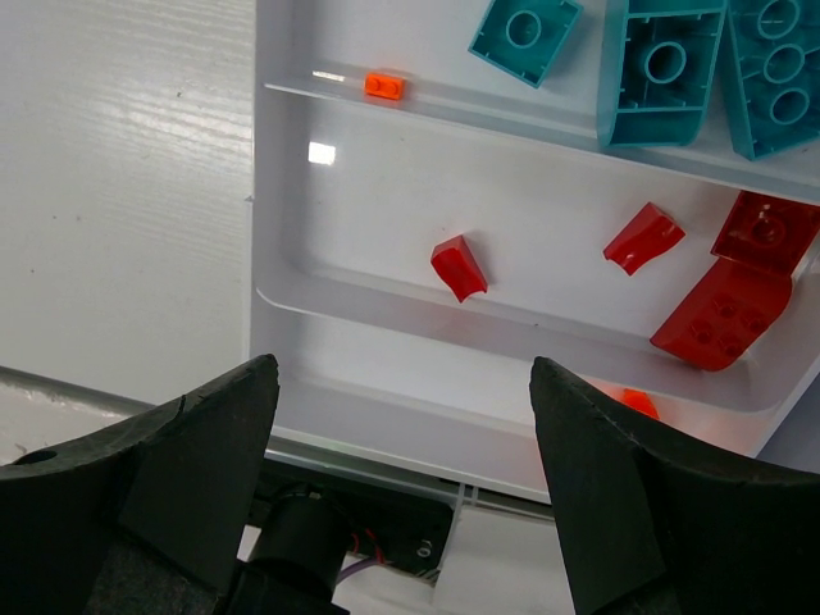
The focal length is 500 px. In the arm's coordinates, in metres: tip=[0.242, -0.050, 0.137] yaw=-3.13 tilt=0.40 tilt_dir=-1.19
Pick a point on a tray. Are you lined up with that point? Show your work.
Tray: at (405, 377)
Spot straight below the gripper: (448, 225)
Offset right in the image ≈ -0.025 m
Offset up in the image ≈ -0.100 m
Image right, in the arm's axes = (cos(yaw), sin(yaw)) = (cos(-3.13), sin(-3.13)) = (-1.000, -0.012)
Image up, in the arm's axes = (-sin(yaw), cos(yaw)) = (0.012, -1.000)
Move = offset right * image right + offset up * image up = -0.025 * (-1.000, -0.012) + (-0.100) * (0.012, -1.000) = (0.024, 0.100) m
Goal = tip + move = (0.242, -0.050) + (0.024, 0.100) = (0.266, 0.050) m
Distance to move = sqrt(0.024^2 + 0.100^2) = 0.103 m
Lined up (within 0.02 m)? 0.103 >= 0.02, so no
